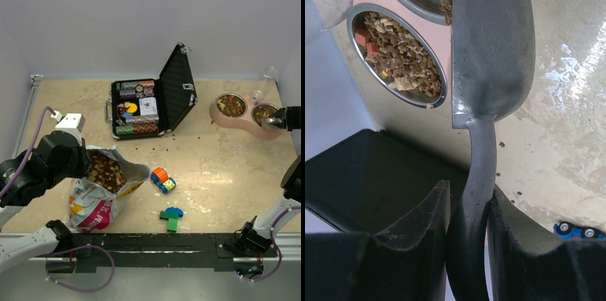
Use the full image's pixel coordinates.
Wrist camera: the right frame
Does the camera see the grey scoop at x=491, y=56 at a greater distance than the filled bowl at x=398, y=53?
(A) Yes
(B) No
B
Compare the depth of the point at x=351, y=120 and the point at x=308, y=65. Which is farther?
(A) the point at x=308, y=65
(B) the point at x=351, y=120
B
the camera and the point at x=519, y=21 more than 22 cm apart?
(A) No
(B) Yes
A
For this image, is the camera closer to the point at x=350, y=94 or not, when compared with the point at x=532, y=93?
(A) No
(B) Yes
A
